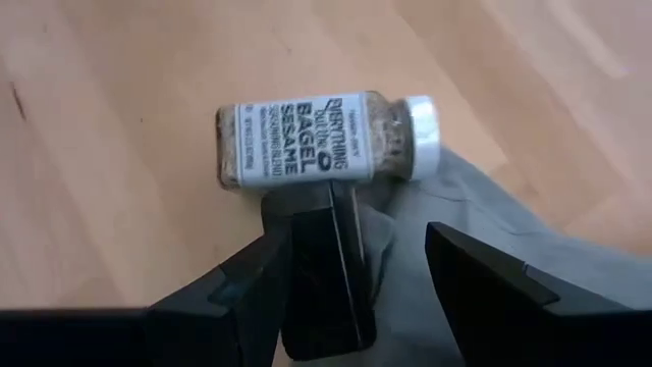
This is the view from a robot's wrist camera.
which one is more distant pixel (x=612, y=151) or the dark tin located at (x=324, y=267)
Reply in plain English. Between pixel (x=612, y=151) and the dark tin located at (x=324, y=267), the one lying at greater depth is pixel (x=612, y=151).
distance camera pixel (x=129, y=144)
Reply in plain English. Pixel (x=129, y=144) has a depth from the camera of 205mm.
If I'm looking through this camera, how far away is pixel (x=106, y=120)? Reply in plain English. Seen from the camera, pixel (x=106, y=120) lies at a depth of 208mm.
At what distance from the camera does pixel (x=349, y=60) appear? Reply in plain English. The camera is separated from pixel (x=349, y=60) by 209mm.
Quick one: depth of pixel (x=47, y=162)? Reply in plain English. Pixel (x=47, y=162) appears at a camera distance of 204mm.
Camera-to-pixel (x=137, y=168) range? Reply in plain English. Pixel (x=137, y=168) lies at roughly 202mm from the camera.
What's the camera's distance to pixel (x=556, y=83)? Reply in plain English. Seen from the camera, pixel (x=556, y=83) lies at a depth of 203mm.
Estimate the real-world distance between the dark tin located at (x=324, y=267) and pixel (x=47, y=162). Reply in plain English. Between the dark tin located at (x=324, y=267) and pixel (x=47, y=162), the distance is 200mm.
